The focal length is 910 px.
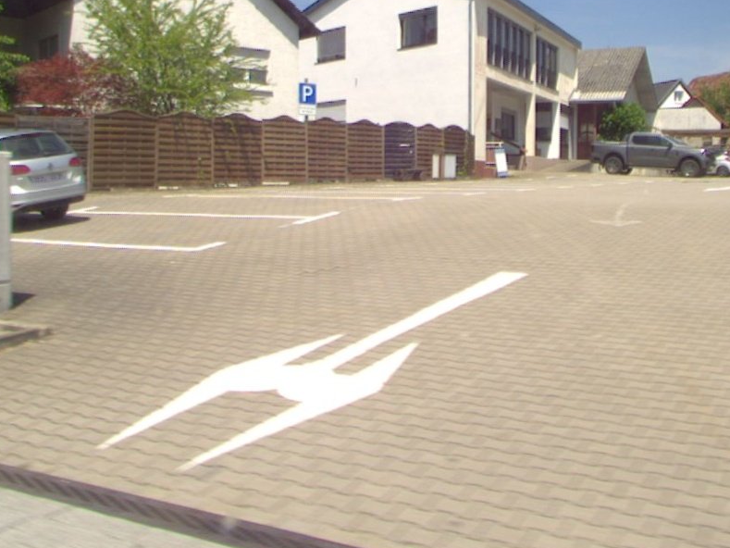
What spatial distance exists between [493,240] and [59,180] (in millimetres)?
6843

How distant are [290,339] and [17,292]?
11.8 feet

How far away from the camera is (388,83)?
37591mm

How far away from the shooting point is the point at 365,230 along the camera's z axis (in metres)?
11.7

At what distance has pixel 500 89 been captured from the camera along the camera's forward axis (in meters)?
41.9

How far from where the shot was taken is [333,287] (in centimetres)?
853

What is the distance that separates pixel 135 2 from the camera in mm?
22731

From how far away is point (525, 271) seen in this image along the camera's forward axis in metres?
8.72

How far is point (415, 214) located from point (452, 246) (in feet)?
8.79

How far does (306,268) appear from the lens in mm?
9390

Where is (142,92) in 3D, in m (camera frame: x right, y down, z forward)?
(-5.61, -4.42, 22.58)

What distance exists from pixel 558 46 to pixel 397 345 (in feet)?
137

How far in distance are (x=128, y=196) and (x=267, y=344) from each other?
12.1 meters

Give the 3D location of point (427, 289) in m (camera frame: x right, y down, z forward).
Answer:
(0.56, 0.12, 8.19)

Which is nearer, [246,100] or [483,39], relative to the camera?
[246,100]

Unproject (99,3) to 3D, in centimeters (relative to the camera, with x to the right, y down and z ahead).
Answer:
(-659, -647, 2208)

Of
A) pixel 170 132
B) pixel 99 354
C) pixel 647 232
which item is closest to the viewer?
pixel 99 354

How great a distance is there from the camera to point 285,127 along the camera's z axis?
25.1 m

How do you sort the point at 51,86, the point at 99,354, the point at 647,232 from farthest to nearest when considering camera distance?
the point at 51,86 > the point at 647,232 > the point at 99,354

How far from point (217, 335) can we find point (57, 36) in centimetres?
2380

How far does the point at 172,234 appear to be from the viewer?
12230mm

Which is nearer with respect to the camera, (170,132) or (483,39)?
(170,132)

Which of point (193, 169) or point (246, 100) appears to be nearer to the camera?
point (193, 169)
